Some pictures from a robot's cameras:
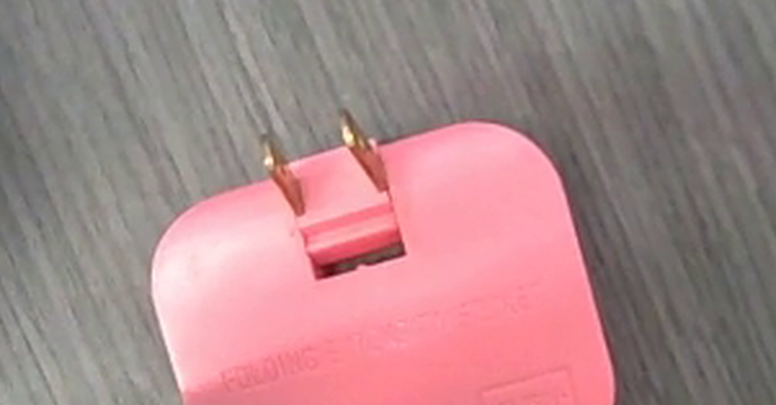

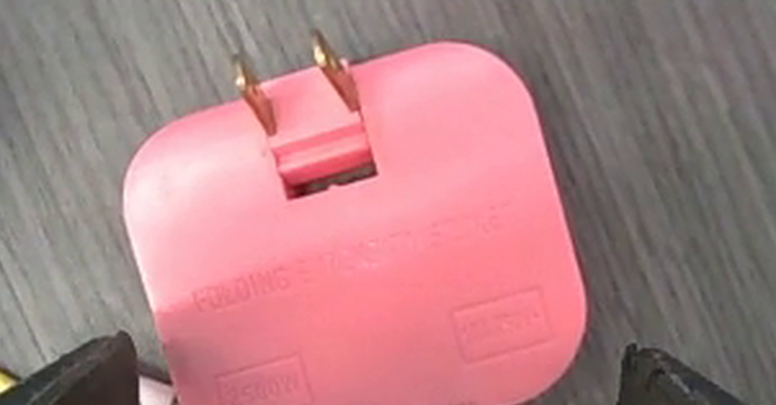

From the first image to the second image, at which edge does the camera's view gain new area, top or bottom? bottom
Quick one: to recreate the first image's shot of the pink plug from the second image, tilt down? no
